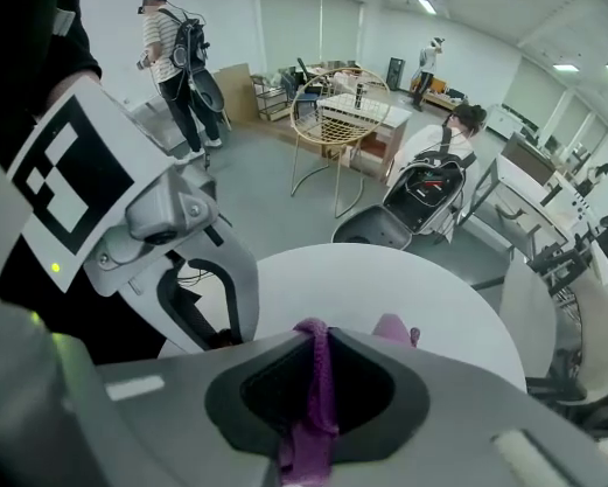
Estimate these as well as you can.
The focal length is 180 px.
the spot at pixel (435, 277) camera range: 8 inches.
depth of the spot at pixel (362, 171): 57 inches.
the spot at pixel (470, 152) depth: 25 inches.
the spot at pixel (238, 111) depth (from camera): 100 inches.
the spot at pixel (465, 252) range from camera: 38 inches.
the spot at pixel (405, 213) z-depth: 38 inches.
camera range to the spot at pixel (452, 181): 26 inches.
